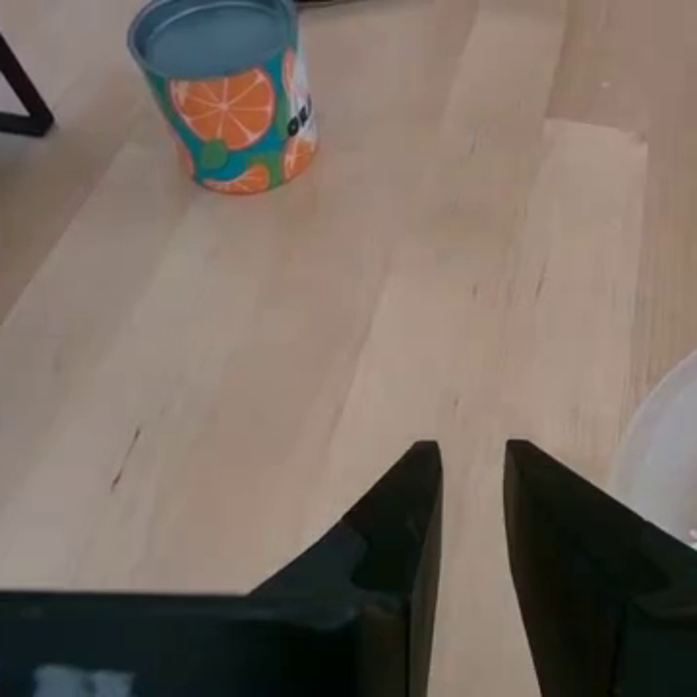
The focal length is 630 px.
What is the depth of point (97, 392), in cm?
22.2
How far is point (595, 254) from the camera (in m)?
0.247
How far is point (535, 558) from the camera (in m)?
0.085
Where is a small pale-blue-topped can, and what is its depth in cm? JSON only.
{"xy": [213, 47], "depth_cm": 24.5}
